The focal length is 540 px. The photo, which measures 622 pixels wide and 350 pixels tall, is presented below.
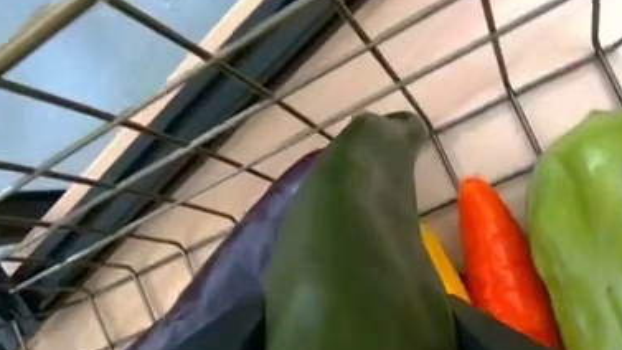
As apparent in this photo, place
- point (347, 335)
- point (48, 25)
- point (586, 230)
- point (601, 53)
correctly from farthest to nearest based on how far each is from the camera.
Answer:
point (601, 53) → point (586, 230) → point (48, 25) → point (347, 335)

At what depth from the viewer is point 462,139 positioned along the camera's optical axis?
189 millimetres

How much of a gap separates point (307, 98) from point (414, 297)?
137 millimetres

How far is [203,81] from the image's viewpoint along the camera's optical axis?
0.674 feet

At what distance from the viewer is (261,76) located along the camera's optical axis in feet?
0.661

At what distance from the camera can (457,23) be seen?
0.191 m

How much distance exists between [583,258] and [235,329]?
0.090 m

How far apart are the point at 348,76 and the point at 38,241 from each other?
152 mm

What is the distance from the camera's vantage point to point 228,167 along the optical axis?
0.717 ft

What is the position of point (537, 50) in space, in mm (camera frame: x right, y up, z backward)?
(75, 41, -182)

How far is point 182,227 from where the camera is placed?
226 millimetres

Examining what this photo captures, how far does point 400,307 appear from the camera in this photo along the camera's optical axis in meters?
0.076

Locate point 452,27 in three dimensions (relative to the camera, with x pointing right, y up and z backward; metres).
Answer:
(0.049, 0.051, -0.191)

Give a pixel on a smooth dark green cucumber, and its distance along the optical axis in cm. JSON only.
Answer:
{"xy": [358, 304], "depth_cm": 7.3}

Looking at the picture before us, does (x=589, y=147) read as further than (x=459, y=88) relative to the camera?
No

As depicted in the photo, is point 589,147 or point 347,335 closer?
point 347,335

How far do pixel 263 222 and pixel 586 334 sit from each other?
0.096m

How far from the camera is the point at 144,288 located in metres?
0.233
